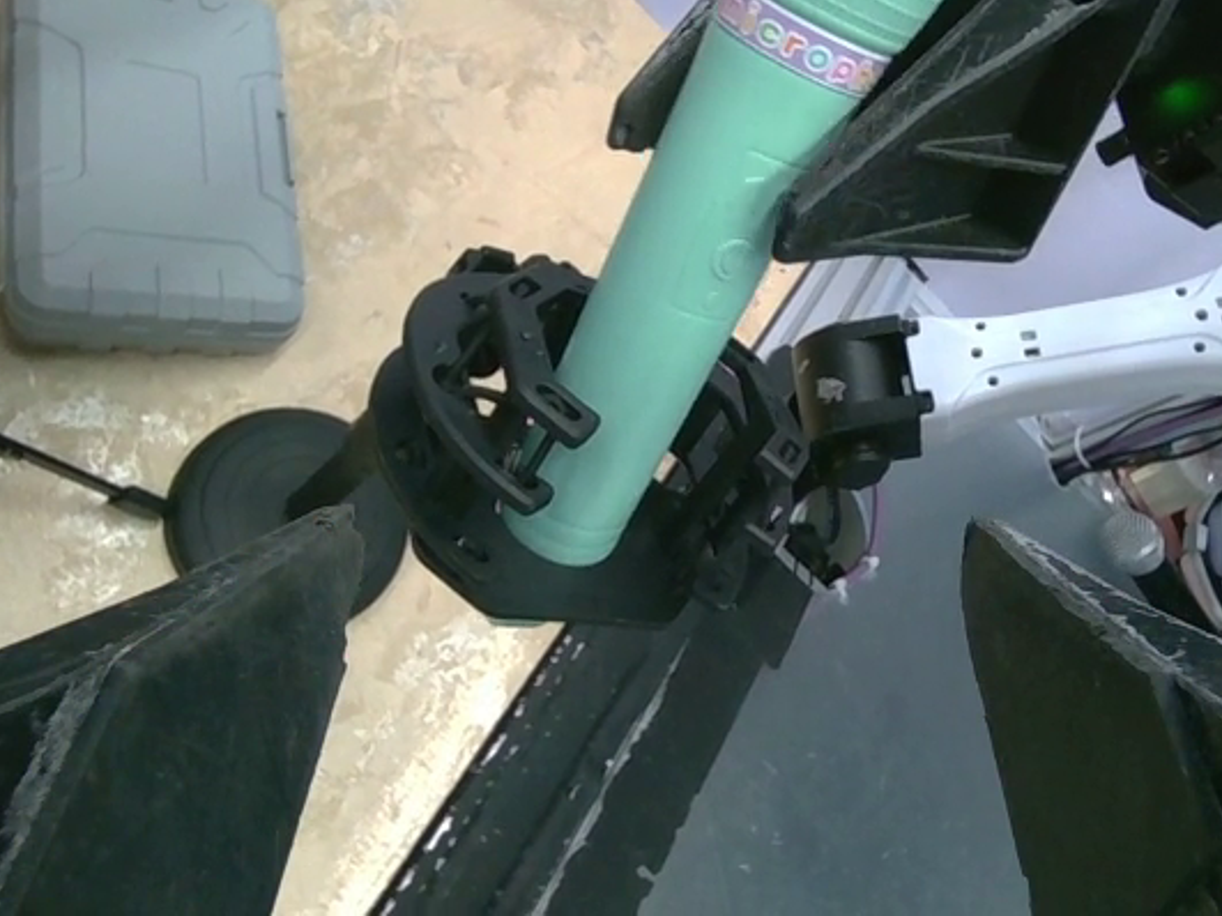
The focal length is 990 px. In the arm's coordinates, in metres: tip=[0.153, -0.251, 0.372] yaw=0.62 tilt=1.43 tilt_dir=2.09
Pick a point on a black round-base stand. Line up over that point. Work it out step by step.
Black round-base stand: at (249, 468)
Going straight down, the gripper lands at: (182, 817)
Error right in the picture ≈ -0.012 m (measured in the arm's xy plane; from this camera angle, the point appears right of the landing spot)
Error up in the picture ≈ 0.147 m
Picture right, in the arm's axes = (cos(yaw), sin(yaw)) = (cos(0.62), sin(0.62)) = (0.814, 0.581)
Picture up, in the arm's axes = (-sin(yaw), cos(yaw)) = (-0.581, 0.814)
Move = error right × picture right + error up × picture up = -0.012 × (0.814, 0.581) + 0.147 × (-0.581, 0.814) = (-0.095, 0.113) m
Goal = tip + move = (0.153, -0.251) + (-0.095, 0.113) = (0.058, -0.138) m
Length of the move = √((-0.095)² + 0.113²) = 0.148 m
Lined up to begin with (within 0.02 m)? 0.148 ≥ 0.02, so no
